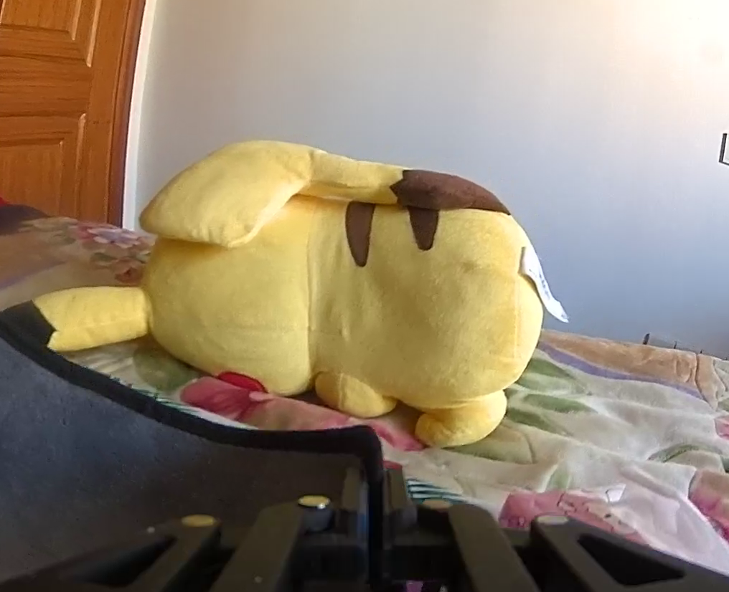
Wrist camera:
Distance of the wooden door at (52, 42) from the lens? [meters] Digits only. Answer: 1.25
Depth of pixel (148, 80) from the viewer? [meters] Digits only. Answer: 1.66
Calculate the distance from the wooden door at (52, 42) to pixel (575, 225). [meters] Digits only. Answer: 1.58
